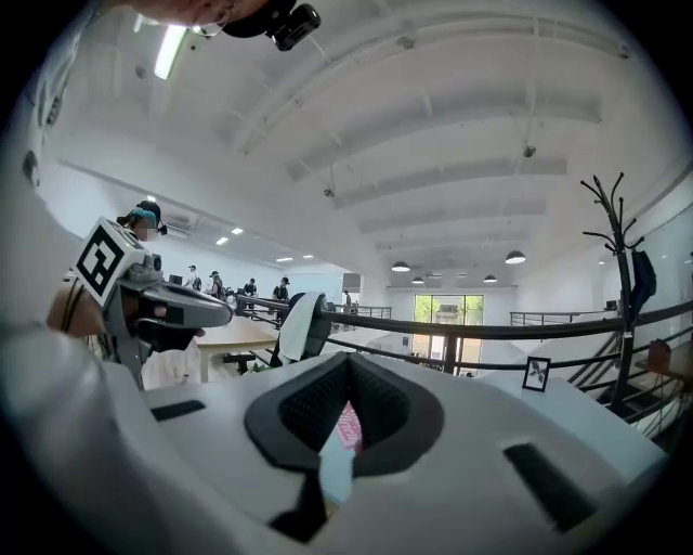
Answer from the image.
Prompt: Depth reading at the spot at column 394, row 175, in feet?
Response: 10.4 feet

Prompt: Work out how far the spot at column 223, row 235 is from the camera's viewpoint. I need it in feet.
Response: 17.7 feet

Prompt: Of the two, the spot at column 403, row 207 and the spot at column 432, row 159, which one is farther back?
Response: the spot at column 403, row 207

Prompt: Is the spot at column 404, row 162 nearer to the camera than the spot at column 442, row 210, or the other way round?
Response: the spot at column 404, row 162

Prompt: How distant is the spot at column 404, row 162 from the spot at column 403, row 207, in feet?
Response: 5.1 feet

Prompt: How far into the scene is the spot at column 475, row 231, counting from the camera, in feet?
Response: 14.0 feet

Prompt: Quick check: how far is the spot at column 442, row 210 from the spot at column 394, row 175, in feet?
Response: 6.2 feet

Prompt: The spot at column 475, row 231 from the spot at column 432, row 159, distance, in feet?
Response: 9.9 feet

